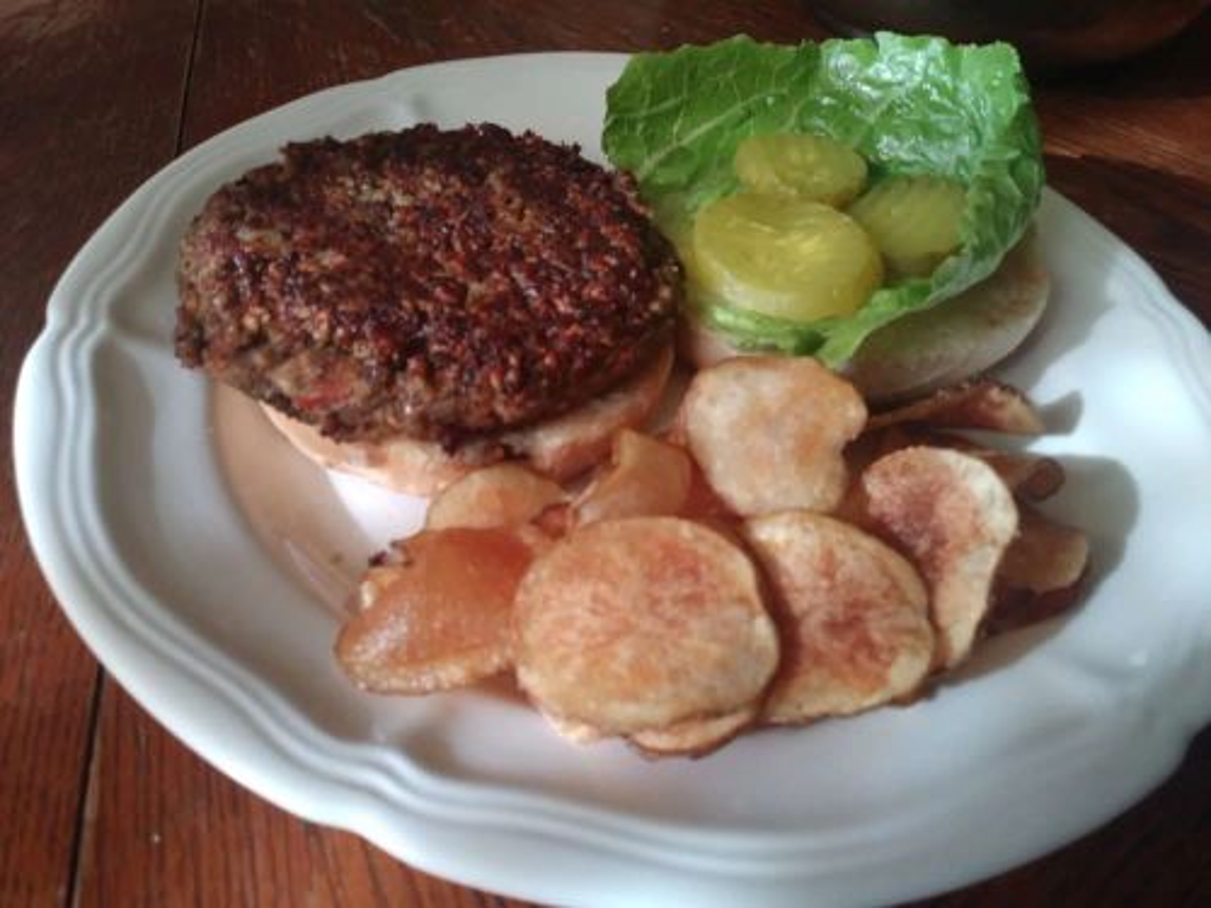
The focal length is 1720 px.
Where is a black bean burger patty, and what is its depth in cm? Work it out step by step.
Position in the image: (425, 284)
Opposite edges: (182, 289), (676, 274)
Apparent size = sqrt((676 - 182)**2 + (289 - 274)**2) = 494 px
True size ~ 10.6 cm
Depth = focal length * true size / apparent size = 1720 * 10.6 / 494 = 36.9 cm
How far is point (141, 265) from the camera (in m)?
0.394
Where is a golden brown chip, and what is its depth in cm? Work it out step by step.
Position in the image: (643, 628)
Opposite edges: (517, 630), (771, 623)
Apparent size = sqrt((771 - 517)**2 + (630 - 623)**2) = 254 px
True size ~ 4.5 cm
Depth = focal length * true size / apparent size = 1720 * 4.5 / 254 = 30.5 cm
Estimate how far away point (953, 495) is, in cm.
32.4
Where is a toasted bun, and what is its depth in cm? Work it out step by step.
Position in the image: (519, 444)
Opposite edges: (311, 458), (655, 410)
Apparent size = sqrt((655 - 311)**2 + (458 - 410)**2) = 347 px
True size ~ 7.3 cm
Depth = focal length * true size / apparent size = 1720 * 7.3 / 347 = 36.2 cm
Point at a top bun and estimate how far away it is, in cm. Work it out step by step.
Position in the image: (928, 335)
Opposite edges: (696, 364), (1045, 306)
Apparent size = sqrt((1045 - 696)**2 + (364 - 306)**2) = 354 px
True size ~ 8.1 cm
Depth = focal length * true size / apparent size = 1720 * 8.1 / 354 = 39.4 cm
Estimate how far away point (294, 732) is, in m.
0.304
